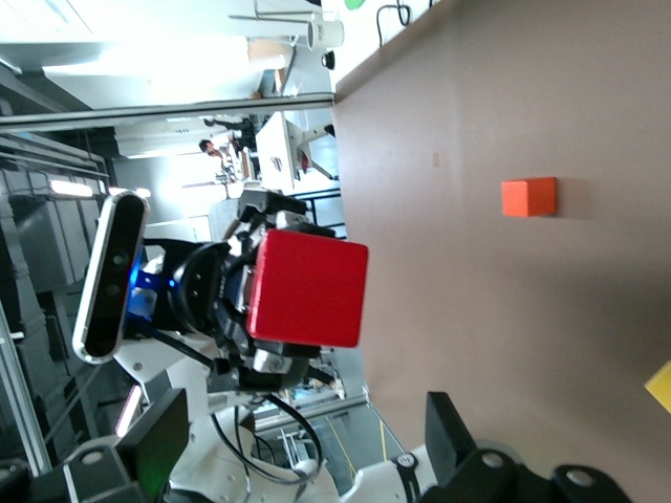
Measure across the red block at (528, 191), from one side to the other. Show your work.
Actual span ≈ 5.1 cm
Edge pixels: (528, 178), (530, 215)
Span in the image = √((530 - 528)² + (215 - 178)²) = 37 px
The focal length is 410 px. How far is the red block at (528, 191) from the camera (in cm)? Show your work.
Depth = focal length · actual span / span in the image = 410 · 5.1 / 37 = 56.5 cm
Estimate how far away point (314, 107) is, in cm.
143.5
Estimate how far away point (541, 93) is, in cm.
55.2
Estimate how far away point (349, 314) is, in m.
0.187
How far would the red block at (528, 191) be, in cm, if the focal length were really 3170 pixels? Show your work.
Depth = focal length · actual span / span in the image = 3170 · 5.1 / 37 = 436.9 cm
